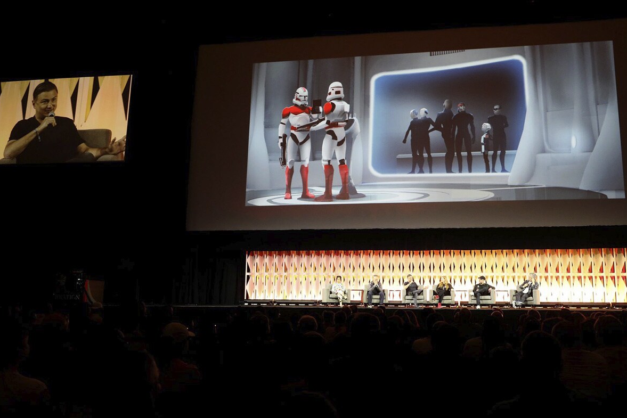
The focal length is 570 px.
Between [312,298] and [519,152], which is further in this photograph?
[312,298]

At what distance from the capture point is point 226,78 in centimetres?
1135

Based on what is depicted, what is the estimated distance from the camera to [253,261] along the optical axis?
12.2 m

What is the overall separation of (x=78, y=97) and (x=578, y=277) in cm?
1054

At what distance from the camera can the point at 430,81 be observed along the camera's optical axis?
1054cm

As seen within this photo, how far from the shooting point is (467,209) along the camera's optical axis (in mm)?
10072

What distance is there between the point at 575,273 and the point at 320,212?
16.7 feet

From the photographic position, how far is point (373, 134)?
10.5m

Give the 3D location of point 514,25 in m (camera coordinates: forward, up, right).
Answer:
(10.33, 3.30, 3.63)

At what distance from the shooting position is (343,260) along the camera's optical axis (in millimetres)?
11901

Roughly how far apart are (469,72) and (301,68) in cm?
312

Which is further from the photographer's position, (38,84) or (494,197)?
(38,84)

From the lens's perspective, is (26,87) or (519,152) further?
(26,87)

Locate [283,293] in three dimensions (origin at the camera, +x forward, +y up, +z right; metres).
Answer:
(11.94, -1.76, -0.62)

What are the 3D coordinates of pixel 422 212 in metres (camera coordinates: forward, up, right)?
(10.23, -0.06, 1.93)

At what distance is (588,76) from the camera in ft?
32.7

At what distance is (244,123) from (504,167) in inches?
192

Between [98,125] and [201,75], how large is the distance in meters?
2.31

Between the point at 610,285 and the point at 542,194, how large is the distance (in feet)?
8.82

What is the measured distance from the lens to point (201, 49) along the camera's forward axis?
11.6 metres

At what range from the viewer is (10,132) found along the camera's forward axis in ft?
38.5
